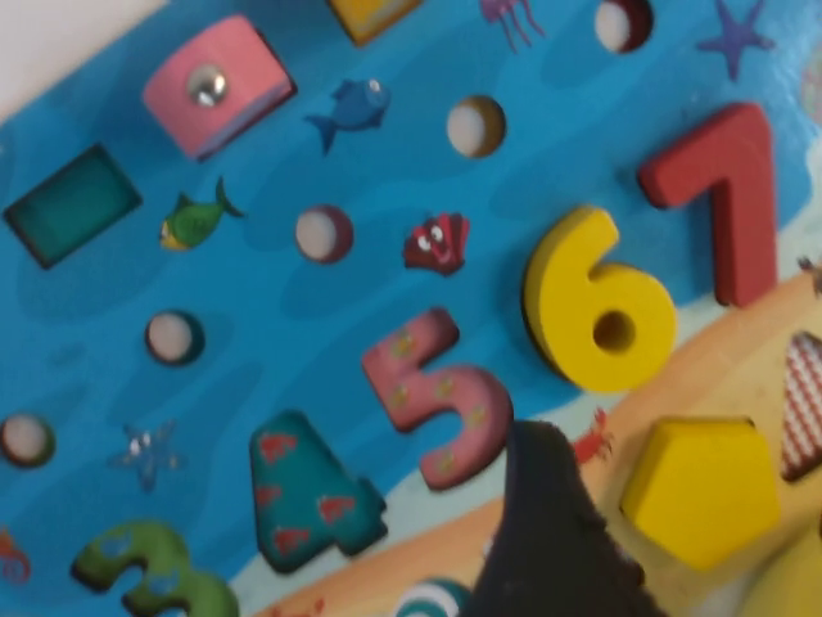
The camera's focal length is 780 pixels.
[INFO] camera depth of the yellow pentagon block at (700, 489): 18 cm.
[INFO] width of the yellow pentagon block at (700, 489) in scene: 3 cm.
